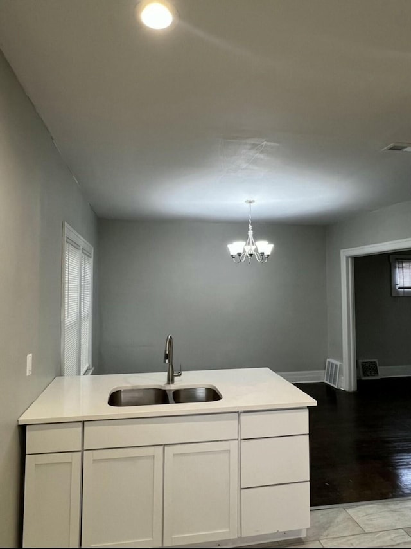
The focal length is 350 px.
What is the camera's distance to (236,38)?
1.47 meters

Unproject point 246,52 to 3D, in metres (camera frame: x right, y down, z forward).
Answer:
(0.18, -0.98, 1.56)

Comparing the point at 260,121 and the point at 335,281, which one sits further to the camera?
the point at 335,281

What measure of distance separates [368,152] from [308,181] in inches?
29.3

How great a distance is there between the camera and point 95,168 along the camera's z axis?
10.0ft

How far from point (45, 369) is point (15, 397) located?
575 mm

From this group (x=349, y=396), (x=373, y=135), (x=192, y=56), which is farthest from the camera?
(x=349, y=396)

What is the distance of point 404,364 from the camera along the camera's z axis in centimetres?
642

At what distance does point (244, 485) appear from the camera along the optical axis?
2.00 metres

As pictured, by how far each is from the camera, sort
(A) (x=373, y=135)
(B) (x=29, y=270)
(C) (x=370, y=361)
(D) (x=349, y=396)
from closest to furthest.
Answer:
(B) (x=29, y=270), (A) (x=373, y=135), (D) (x=349, y=396), (C) (x=370, y=361)

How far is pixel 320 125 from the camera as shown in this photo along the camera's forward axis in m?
2.24

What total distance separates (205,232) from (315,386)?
3.00 meters

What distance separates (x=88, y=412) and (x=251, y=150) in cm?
206

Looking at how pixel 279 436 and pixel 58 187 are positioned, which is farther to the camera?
pixel 58 187

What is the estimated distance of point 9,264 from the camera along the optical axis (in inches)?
65.6

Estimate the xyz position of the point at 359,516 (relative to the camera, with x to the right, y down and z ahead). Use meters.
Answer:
(1.04, 1.62, 2.38)

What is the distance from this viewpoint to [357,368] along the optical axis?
6.23 metres

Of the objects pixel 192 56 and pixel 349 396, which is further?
pixel 349 396

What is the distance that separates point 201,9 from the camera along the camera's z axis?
4.34ft

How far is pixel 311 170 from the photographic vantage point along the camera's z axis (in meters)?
3.06

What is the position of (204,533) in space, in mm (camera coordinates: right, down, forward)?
(-5, 1420, 1944)

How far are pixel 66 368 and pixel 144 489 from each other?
1.48m

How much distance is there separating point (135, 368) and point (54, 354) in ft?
9.55
